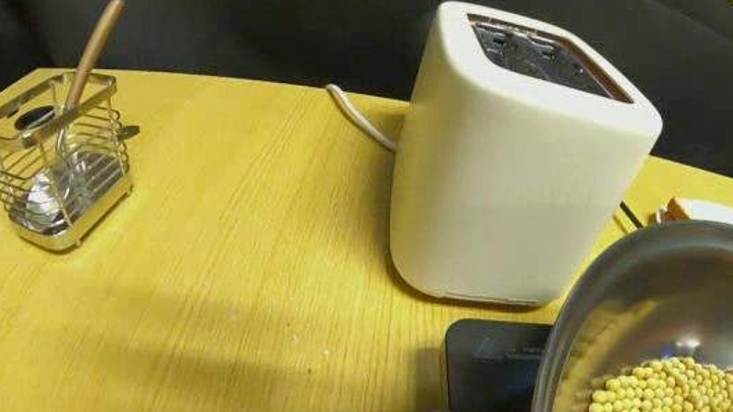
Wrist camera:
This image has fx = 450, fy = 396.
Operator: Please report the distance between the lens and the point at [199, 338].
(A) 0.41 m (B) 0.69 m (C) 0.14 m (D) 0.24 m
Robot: (D)
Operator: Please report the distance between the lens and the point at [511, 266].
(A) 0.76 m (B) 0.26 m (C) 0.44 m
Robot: (B)
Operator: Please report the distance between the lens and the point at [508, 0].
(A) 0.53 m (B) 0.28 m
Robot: (A)
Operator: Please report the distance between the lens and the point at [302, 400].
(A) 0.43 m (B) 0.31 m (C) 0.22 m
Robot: (C)
